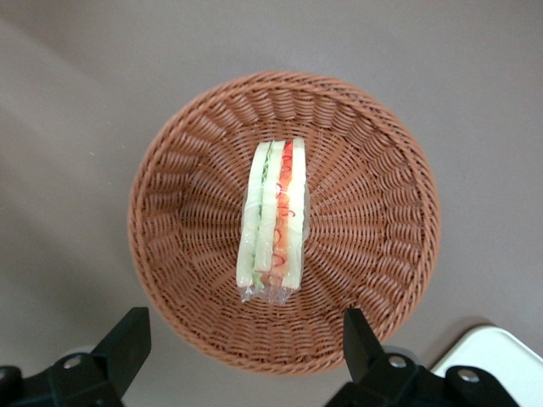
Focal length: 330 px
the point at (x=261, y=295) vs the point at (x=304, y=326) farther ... the point at (x=304, y=326)
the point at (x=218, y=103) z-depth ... 29.4 centimeters
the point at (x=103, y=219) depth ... 36.8 centimeters
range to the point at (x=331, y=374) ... 38.8 centimeters
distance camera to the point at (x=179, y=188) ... 34.4 centimeters
